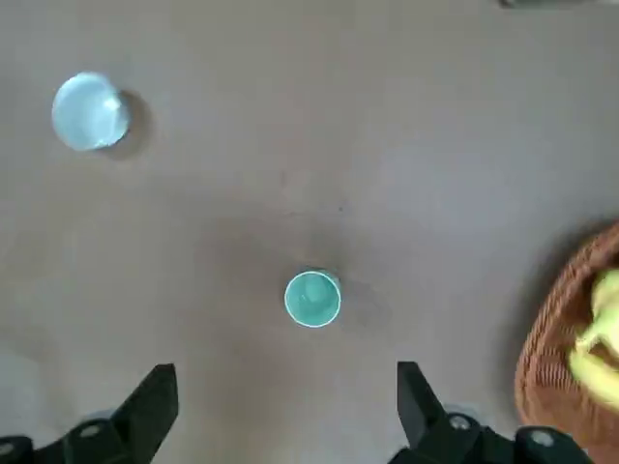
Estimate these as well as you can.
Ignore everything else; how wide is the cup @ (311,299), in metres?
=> 0.080 m
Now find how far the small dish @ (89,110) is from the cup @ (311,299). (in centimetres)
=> 48.4 cm
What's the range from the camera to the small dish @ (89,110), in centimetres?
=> 62.2 cm
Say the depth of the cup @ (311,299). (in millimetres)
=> 573 mm
